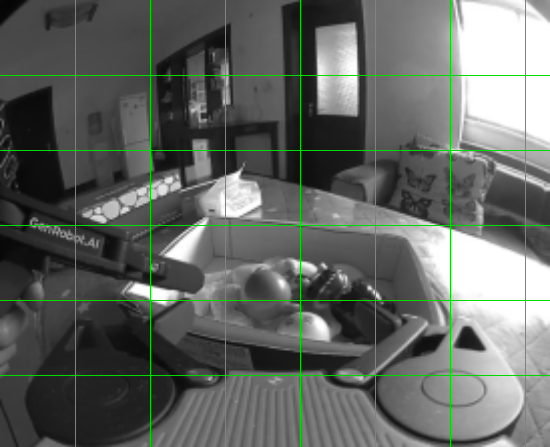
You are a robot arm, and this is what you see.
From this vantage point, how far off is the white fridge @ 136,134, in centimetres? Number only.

353

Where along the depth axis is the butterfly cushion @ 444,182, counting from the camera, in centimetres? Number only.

125

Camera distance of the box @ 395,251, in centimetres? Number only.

32

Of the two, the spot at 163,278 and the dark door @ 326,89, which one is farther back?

dark door @ 326,89

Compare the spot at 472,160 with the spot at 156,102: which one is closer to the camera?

spot at 472,160

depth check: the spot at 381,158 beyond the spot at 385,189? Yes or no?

yes

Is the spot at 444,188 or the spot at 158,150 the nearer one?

spot at 444,188

